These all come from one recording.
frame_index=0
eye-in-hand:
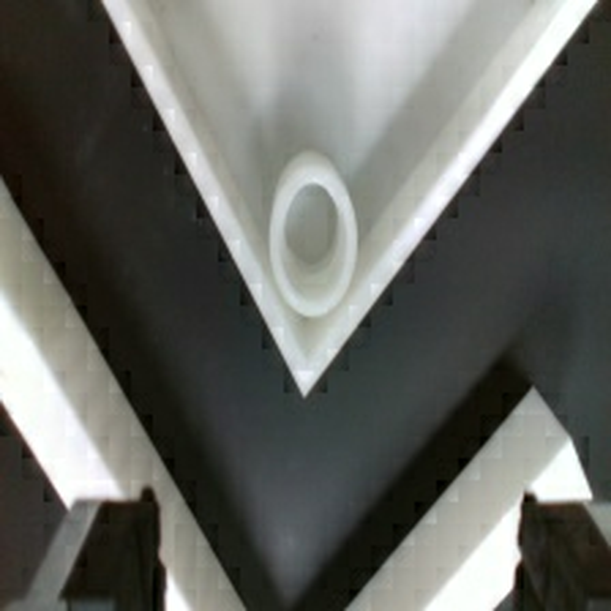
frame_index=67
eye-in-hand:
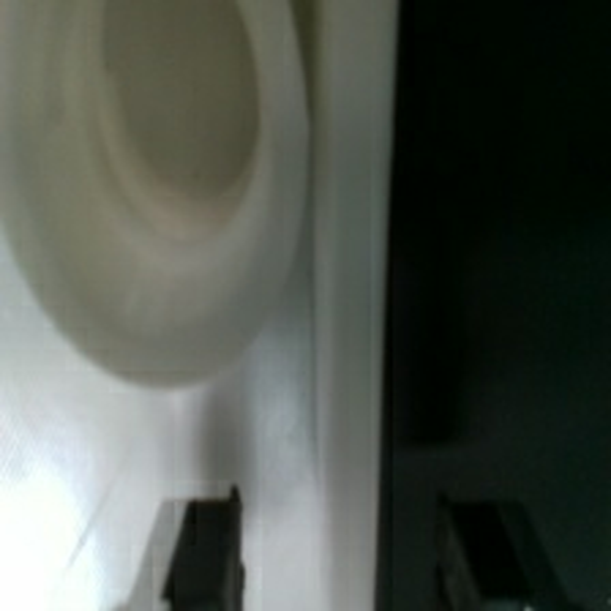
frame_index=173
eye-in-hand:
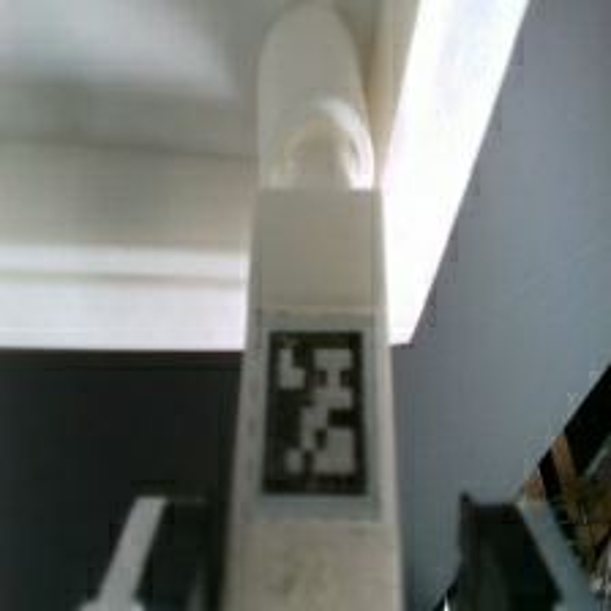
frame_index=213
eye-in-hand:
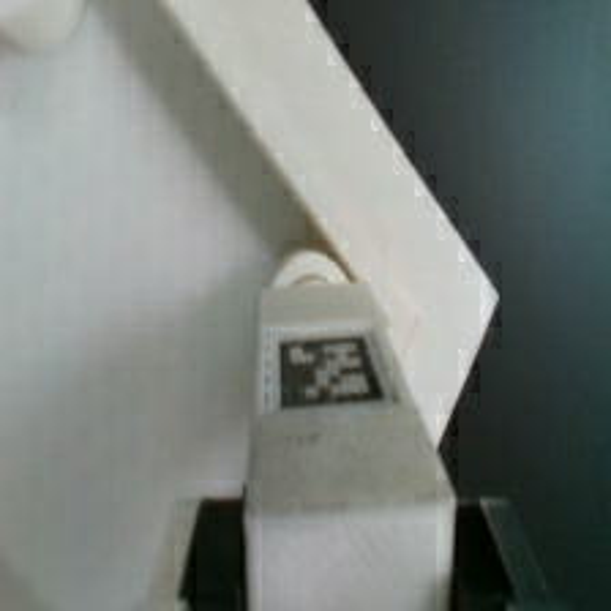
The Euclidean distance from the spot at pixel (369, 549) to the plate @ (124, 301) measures 11.9 cm.
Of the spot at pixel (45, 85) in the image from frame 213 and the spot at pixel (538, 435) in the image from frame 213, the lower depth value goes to the spot at pixel (45, 85) in the image from frame 213.
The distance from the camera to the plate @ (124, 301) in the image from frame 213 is 15.6 cm.
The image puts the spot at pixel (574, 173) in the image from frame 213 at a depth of 17.3 cm.
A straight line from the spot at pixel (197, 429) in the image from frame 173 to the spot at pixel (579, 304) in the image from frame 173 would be 20.4 cm long.
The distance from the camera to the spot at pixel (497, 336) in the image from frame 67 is 9.5 cm.
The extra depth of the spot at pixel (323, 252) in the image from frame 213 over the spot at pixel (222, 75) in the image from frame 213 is 2.4 cm.
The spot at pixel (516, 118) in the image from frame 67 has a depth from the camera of 8.4 cm.
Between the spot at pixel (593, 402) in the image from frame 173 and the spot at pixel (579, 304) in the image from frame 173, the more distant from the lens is the spot at pixel (593, 402) in the image from frame 173.
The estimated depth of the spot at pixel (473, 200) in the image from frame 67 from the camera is 8.8 cm.
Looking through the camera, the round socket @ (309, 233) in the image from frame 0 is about 17.8 cm away.
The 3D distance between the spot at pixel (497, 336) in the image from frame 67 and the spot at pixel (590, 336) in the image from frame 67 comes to 2.1 cm.
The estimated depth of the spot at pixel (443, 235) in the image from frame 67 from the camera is 8.9 cm.
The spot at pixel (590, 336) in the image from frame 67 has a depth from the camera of 9.7 cm.
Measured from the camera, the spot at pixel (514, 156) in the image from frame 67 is 8.6 cm away.
